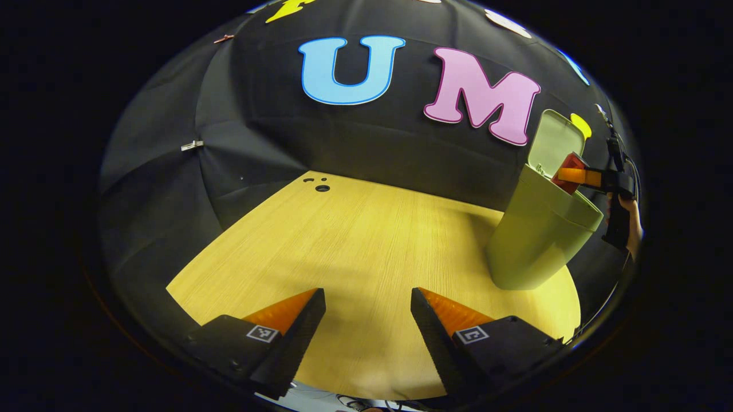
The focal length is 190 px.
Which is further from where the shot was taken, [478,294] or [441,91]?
[441,91]

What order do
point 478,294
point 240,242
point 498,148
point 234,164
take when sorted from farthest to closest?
point 234,164 > point 498,148 > point 240,242 > point 478,294

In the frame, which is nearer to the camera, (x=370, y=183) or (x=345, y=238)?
(x=345, y=238)

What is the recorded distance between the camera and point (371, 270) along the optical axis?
14.51 inches

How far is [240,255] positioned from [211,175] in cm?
47.4

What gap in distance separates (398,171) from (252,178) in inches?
23.33

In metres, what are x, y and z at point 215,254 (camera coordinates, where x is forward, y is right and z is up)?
(0.331, -0.380, -0.125)

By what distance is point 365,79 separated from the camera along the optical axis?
0.411 metres

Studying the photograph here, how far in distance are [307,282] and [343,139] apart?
1.630ft

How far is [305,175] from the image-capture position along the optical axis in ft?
2.366

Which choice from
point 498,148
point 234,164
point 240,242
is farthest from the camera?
point 234,164

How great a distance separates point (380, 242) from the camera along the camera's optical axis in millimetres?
444

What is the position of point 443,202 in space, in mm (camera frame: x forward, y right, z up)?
(634, 282, 36)

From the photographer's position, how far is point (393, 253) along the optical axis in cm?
41.6

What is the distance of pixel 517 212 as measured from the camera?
312 millimetres

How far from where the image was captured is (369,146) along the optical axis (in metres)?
0.566

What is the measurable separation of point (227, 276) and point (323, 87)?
0.646m

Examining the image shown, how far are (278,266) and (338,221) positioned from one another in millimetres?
215

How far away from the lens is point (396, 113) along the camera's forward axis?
47.0cm

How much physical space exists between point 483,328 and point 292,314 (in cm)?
12.1

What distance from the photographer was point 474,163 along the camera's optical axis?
0.512m

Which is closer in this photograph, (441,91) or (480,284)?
(480,284)

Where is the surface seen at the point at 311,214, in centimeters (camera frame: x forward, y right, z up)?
(51.0, -16.0, -1.1)
